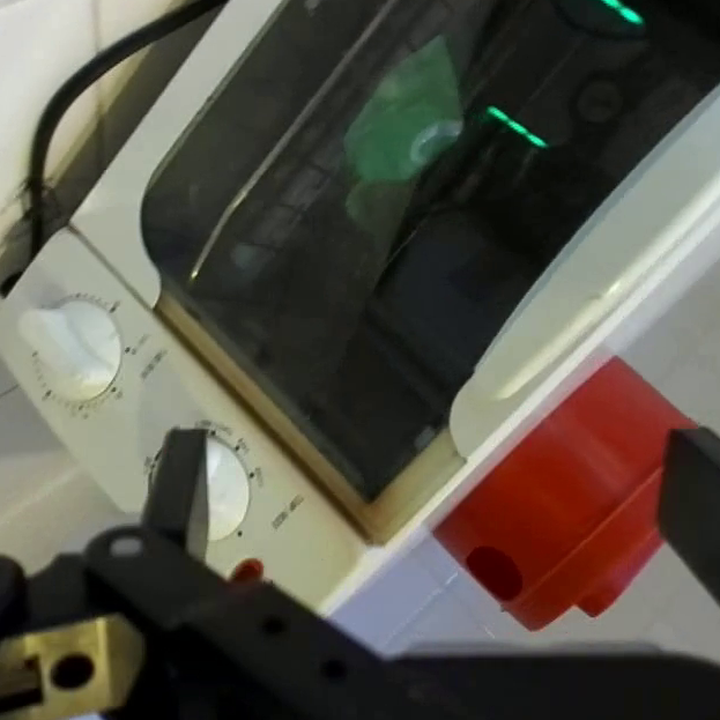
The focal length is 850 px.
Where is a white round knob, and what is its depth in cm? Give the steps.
Location: (69, 332)
Endpoints: (56, 308), (102, 391)
Span in the image = √((102 − 56)² + (391 − 308)²) = 95 px
Real span ≈ 3.8 cm
Depth = focal length × real span ÷ span in the image = 850 × 3.8 ÷ 95 = 34.0 cm
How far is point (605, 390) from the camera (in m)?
0.354
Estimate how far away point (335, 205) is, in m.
0.339
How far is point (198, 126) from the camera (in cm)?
32.9
